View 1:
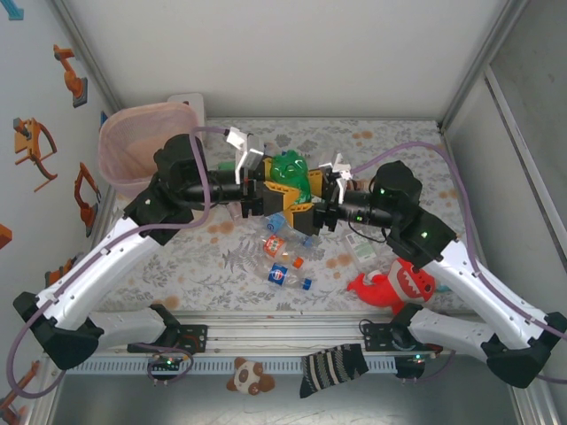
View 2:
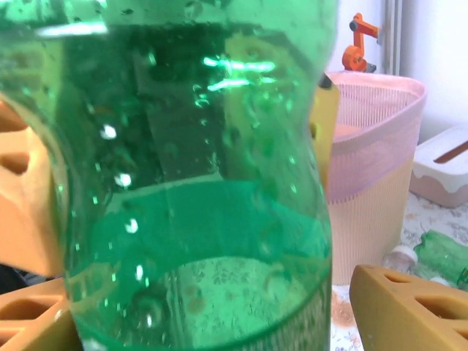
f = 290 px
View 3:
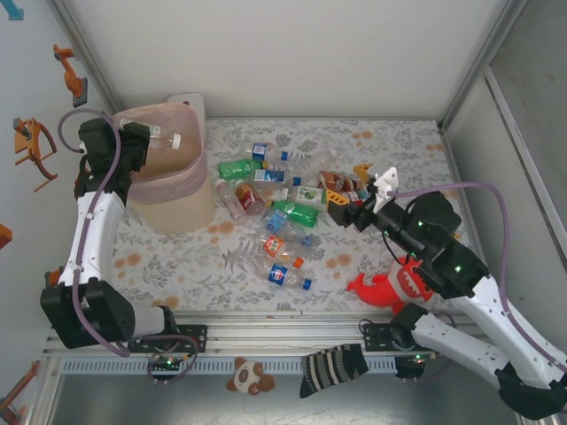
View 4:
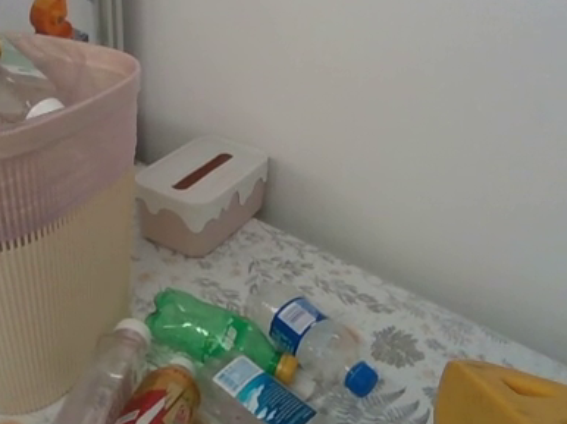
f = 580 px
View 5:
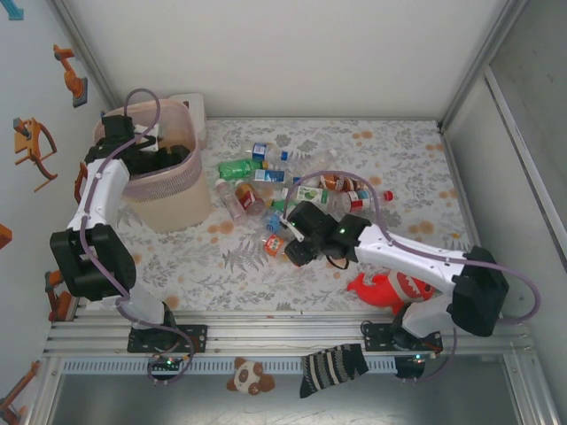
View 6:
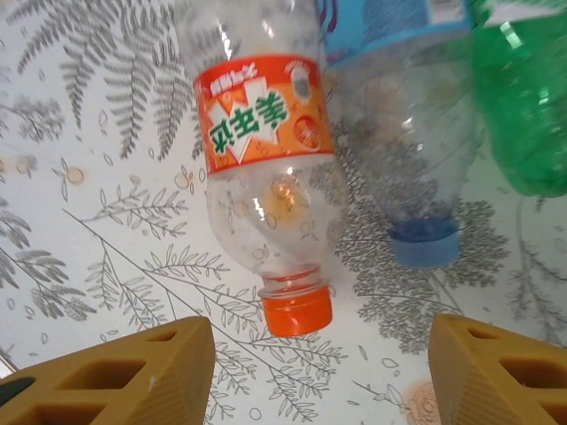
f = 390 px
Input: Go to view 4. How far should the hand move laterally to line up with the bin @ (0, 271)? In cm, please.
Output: 16.4 to the left
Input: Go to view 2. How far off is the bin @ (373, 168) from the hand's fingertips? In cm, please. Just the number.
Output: 32.5
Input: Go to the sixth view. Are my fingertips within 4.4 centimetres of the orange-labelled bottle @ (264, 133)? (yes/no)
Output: No.
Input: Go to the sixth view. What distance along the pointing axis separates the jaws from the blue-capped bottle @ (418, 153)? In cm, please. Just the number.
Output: 8.7
